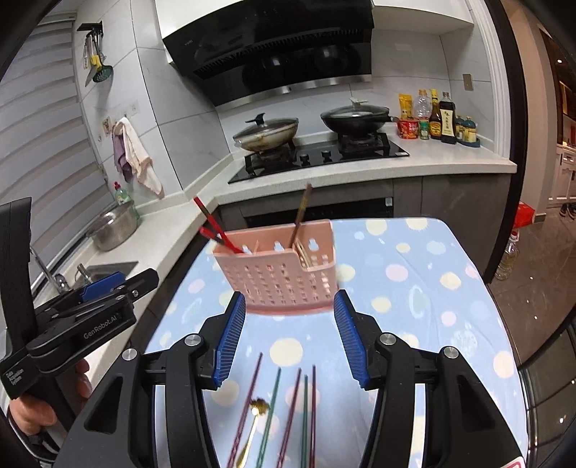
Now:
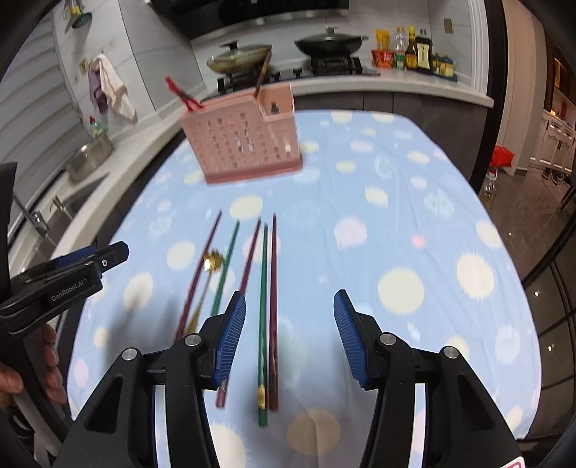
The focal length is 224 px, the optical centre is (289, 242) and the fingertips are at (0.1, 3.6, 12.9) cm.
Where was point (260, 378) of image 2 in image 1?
out of view
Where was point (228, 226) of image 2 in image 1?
[270, 372]
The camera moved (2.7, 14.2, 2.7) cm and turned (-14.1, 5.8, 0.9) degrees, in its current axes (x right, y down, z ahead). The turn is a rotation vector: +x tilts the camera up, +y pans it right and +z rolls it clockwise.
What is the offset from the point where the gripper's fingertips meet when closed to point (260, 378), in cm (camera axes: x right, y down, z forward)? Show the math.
Same point in image 1: out of view, so can't triangulate
Estimated depth ≈ 17.7 cm
Right of the camera ≈ -2.7 cm
Down from the camera ≈ 12.5 cm
Offset = (right, down, depth) − fingertips = (-2.7, 12.5, 17.7) − (0.1, 3.6, 12.9) = (-2.8, 8.9, 4.8) cm
Would closing now pinch that exact spot? no
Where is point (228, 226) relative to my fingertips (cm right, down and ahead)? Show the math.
Same point in image 1: (270, 372)
Lens distortion: too large to triangulate
Estimated depth ≈ 31.0 cm
Right of the camera ≈ -8.7 cm
Down from the camera ≈ -2.2 cm
Offset = (right, down, depth) − fingertips = (-8.7, -2.2, 31.0) − (0.1, 3.6, 12.9) = (-8.8, -5.8, 18.1) cm
Would closing now pinch that exact spot? no
